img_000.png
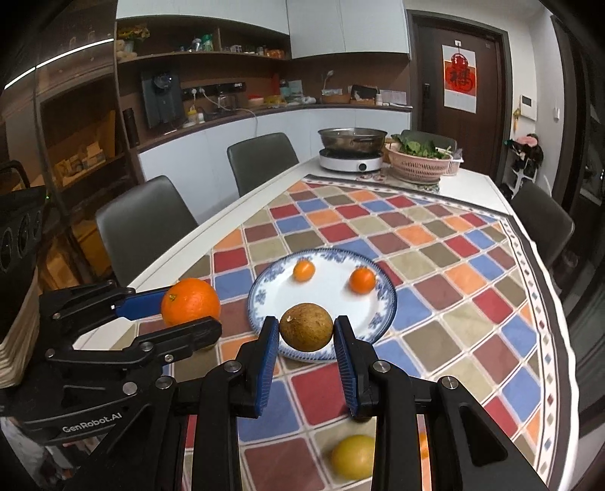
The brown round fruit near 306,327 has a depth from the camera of 107 mm.
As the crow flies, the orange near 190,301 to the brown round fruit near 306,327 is 69 mm.
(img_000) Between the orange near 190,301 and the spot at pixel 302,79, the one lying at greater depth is the spot at pixel 302,79.
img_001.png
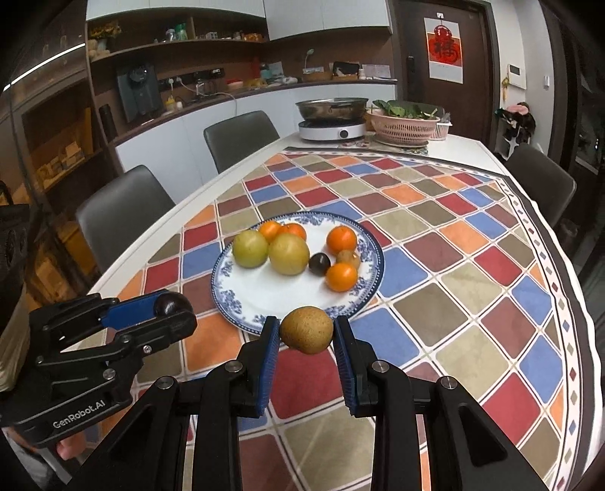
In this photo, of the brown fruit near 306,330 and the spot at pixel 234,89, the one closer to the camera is the brown fruit near 306,330.
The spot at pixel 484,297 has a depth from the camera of 218 mm.
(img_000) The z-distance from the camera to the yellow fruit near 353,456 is 141 mm.
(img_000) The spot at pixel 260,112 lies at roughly 1272 mm from the camera.
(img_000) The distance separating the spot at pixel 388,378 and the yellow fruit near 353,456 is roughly 144 mm.
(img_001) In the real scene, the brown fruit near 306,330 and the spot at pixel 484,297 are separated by 241 mm, point to point.
